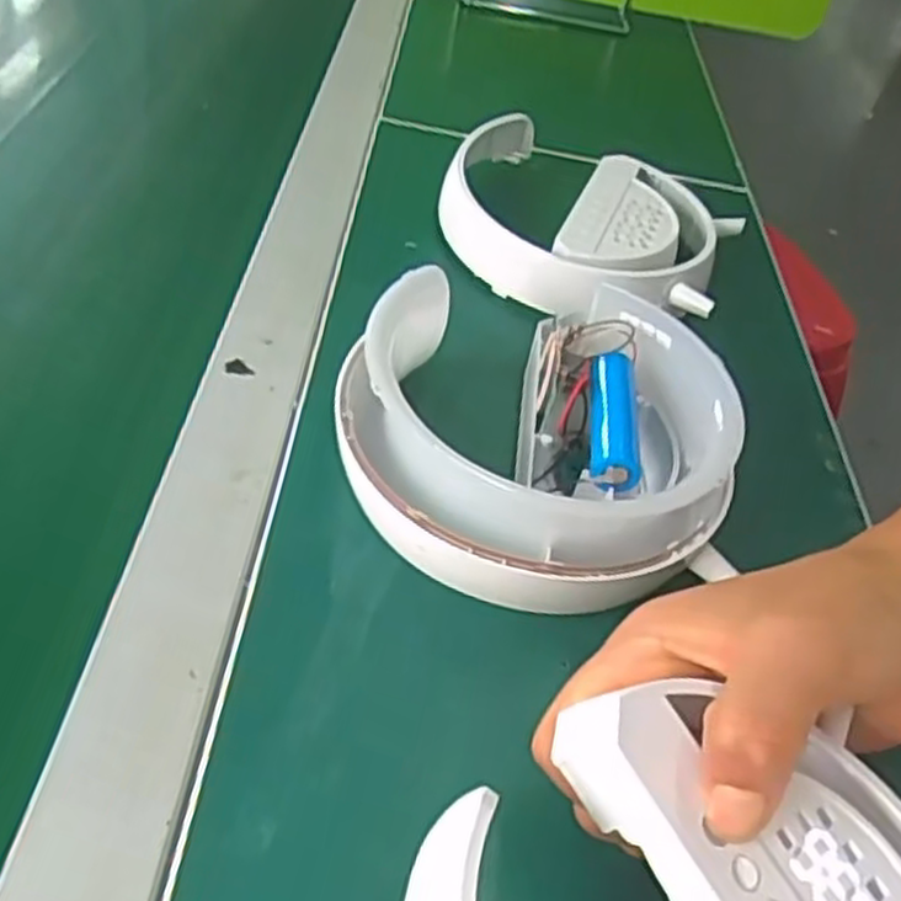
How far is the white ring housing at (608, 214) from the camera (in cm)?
50.4
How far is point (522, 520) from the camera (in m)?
0.34
